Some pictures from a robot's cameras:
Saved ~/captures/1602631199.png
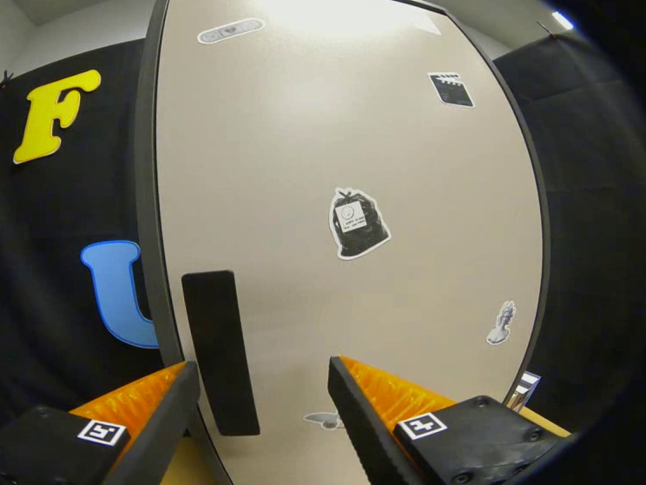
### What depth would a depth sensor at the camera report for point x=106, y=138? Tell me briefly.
Looks like 48.5 cm.

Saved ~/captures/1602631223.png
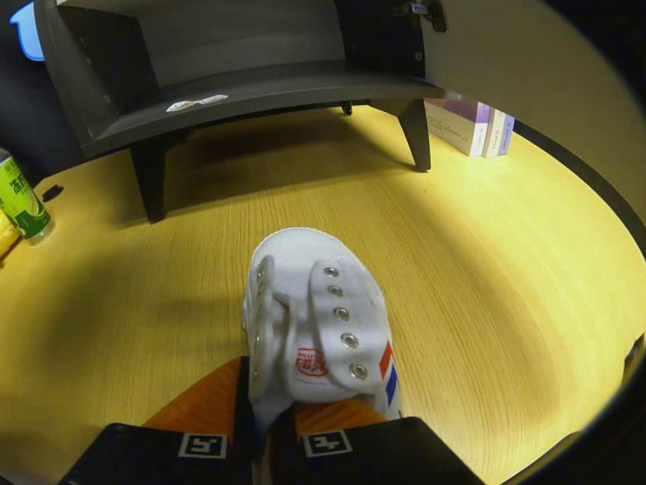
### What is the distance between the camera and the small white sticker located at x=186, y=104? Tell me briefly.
20.8 cm, roughly.

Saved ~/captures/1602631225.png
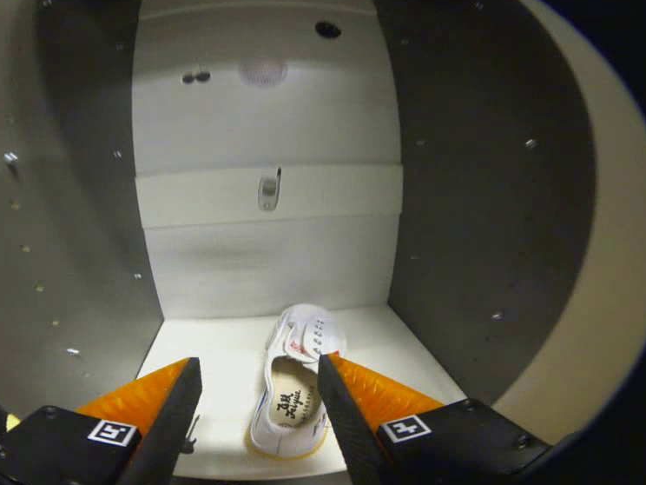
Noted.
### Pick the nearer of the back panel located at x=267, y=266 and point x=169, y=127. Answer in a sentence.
Point x=169, y=127 is closer.

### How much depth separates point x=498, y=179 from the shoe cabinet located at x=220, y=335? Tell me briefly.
by 12.8 cm

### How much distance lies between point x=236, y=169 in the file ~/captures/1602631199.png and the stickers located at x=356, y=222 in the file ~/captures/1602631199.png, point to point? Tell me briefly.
Somewhere around 8.5 cm.

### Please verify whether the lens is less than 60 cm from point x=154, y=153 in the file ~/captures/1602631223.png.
Yes

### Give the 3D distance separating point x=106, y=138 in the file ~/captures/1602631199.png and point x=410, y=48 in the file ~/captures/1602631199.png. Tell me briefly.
Looks like 66.1 cm.

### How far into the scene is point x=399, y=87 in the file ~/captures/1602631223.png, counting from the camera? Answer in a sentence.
The depth is 23.4 cm.

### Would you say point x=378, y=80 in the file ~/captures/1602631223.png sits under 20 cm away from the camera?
No

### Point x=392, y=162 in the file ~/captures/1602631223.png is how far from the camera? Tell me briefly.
Looks like 35.4 cm.

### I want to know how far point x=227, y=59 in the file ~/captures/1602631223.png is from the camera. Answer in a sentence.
It's about 36.8 cm away.

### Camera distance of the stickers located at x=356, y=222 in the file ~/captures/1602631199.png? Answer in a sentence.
That's 18.4 cm.

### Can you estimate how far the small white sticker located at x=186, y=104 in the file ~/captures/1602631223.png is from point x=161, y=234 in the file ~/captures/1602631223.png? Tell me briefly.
Estimated: 15.0 cm.

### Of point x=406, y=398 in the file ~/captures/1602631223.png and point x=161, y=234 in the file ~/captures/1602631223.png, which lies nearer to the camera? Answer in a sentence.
It's point x=406, y=398 in the file ~/captures/1602631223.png.

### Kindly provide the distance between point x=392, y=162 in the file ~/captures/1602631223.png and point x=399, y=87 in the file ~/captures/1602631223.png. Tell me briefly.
Estimated: 13.1 cm.

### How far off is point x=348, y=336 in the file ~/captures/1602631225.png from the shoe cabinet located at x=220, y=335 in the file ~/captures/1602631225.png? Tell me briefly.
Approximately 16.8 cm.

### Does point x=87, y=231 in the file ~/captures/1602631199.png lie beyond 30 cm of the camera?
Yes

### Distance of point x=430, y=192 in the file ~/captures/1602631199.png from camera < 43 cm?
Yes

